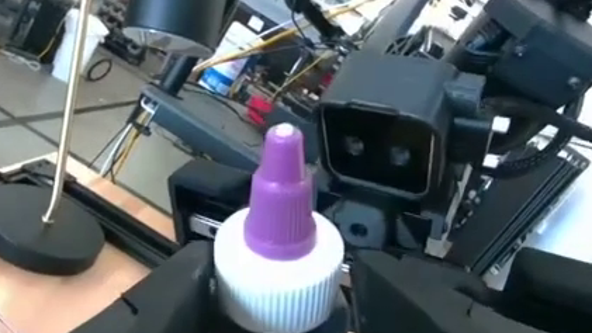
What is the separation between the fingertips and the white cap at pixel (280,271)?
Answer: 0.6 inches.
